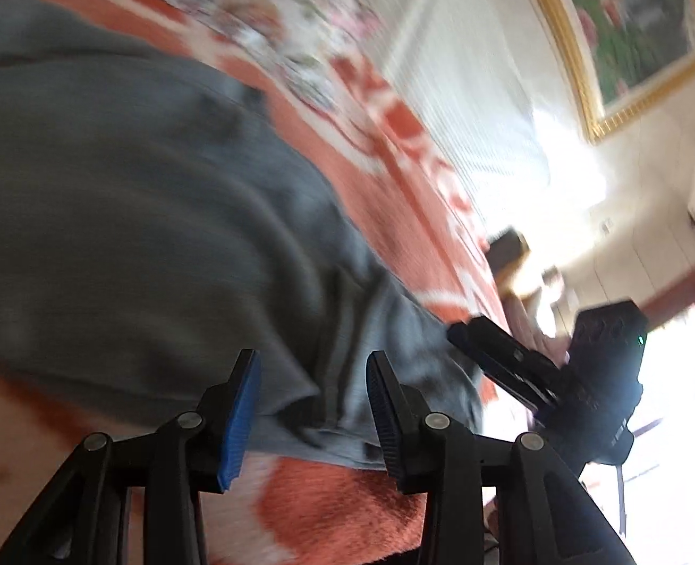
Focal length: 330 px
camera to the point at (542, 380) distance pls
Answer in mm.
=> 168 mm
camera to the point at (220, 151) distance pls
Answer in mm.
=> 156 mm
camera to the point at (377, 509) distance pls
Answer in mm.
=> 213 mm
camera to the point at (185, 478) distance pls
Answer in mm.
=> 56 mm
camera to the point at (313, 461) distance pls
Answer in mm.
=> 178 mm
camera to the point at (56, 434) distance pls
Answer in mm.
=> 77 mm
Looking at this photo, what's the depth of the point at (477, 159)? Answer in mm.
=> 761 mm
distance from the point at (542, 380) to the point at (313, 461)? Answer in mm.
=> 147 mm
